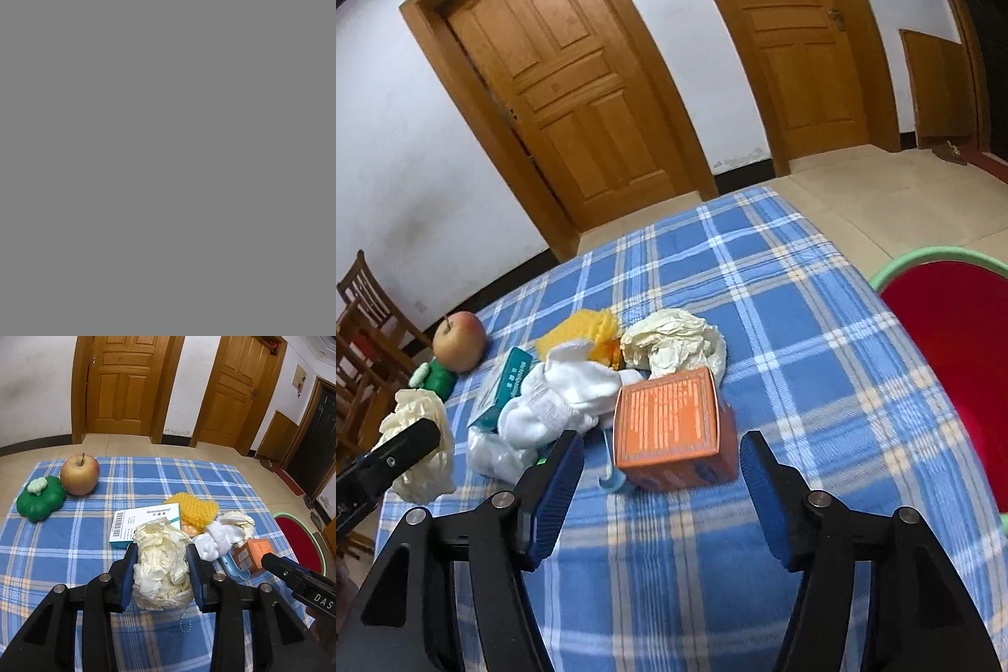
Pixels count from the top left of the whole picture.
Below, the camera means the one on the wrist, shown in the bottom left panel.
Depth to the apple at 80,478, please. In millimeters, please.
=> The camera is 211 mm from the apple at 80,478.
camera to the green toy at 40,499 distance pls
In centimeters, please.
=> It's about 18.6 cm away.
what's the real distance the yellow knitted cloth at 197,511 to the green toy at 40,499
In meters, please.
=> Roughly 0.242 m.
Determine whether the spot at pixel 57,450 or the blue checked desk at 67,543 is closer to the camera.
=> the blue checked desk at 67,543
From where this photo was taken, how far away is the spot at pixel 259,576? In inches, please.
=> Its depth is about 7.9 in.
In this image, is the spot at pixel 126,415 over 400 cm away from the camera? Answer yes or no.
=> No
